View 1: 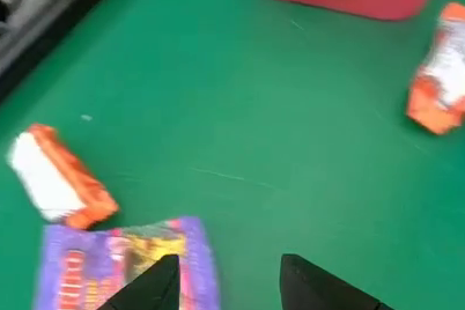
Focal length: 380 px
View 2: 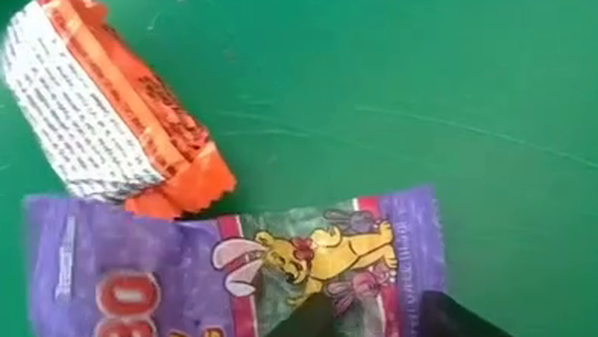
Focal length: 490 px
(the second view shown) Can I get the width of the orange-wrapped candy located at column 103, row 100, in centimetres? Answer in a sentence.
The span of the orange-wrapped candy located at column 103, row 100 from edge to edge is 3 centimetres.
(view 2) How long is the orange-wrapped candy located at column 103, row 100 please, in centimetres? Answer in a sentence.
The longest side of the orange-wrapped candy located at column 103, row 100 is approximately 5 centimetres.
